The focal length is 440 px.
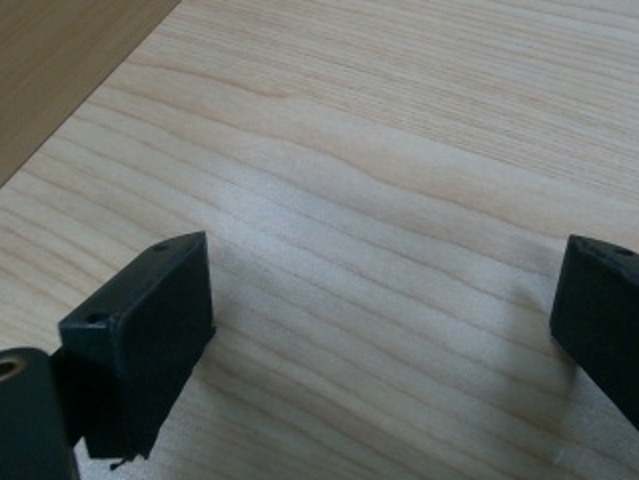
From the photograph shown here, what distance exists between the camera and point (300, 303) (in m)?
0.11

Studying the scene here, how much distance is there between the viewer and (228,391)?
4.01 inches

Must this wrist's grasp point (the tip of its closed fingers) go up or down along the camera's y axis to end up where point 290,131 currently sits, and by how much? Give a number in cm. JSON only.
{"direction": "up", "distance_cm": 4.0}

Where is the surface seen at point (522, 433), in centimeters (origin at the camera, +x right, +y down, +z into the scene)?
(4.4, 4.2, 9.2)

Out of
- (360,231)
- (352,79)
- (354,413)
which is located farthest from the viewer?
(352,79)

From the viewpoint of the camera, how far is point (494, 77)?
0.14 meters

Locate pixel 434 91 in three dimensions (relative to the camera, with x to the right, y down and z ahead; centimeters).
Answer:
(3.7, -4.8, 13.9)

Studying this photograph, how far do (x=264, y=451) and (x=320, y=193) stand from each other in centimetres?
6.7

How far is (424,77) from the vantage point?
142mm

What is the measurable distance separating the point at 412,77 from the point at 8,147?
0.13 m

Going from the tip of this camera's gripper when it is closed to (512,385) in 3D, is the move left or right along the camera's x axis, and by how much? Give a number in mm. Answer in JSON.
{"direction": "right", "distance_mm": 30}

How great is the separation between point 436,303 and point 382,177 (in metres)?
0.04

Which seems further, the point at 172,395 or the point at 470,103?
the point at 470,103

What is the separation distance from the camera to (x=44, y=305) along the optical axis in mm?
116

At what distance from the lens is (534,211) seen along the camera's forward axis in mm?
116

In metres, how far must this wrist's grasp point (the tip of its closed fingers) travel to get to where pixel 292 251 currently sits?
0.02

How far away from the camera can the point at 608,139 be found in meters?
0.12

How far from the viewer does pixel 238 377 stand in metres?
0.10

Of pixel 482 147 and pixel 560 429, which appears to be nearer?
pixel 560 429

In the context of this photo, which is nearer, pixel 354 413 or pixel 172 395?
pixel 172 395

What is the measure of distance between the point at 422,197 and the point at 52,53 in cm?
12.1

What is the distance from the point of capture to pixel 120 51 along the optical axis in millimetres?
155

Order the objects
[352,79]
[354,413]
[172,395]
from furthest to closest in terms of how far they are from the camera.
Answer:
[352,79] → [354,413] → [172,395]

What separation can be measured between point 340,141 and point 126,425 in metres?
0.10

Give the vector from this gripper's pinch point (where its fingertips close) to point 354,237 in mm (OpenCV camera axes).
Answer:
(-4, -7, 5)

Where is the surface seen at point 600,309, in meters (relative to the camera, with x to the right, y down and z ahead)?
(0.051, 0.013, 0.076)

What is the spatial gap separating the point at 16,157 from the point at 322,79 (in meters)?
0.10
